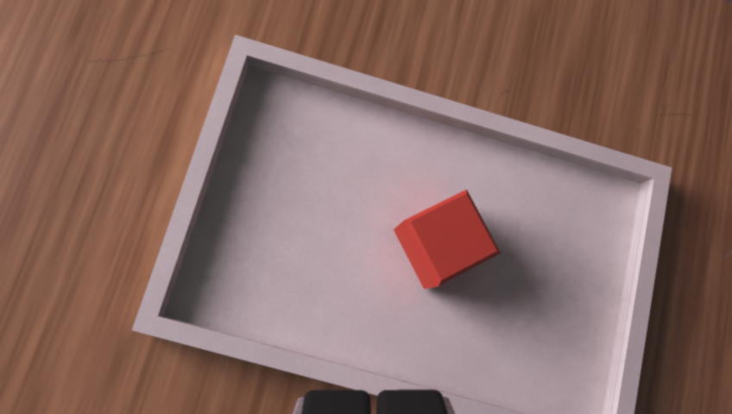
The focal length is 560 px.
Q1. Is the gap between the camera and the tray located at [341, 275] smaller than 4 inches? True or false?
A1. False

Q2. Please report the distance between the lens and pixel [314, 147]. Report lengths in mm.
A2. Somewhere near 189 millimeters.

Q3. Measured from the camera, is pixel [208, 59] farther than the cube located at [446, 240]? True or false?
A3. True

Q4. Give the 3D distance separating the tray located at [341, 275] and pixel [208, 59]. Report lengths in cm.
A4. Best guess: 8.7 centimeters.

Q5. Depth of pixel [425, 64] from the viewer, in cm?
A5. Estimated at 20.3 centimeters.

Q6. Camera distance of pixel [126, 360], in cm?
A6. Somewhere near 17.3 centimeters.

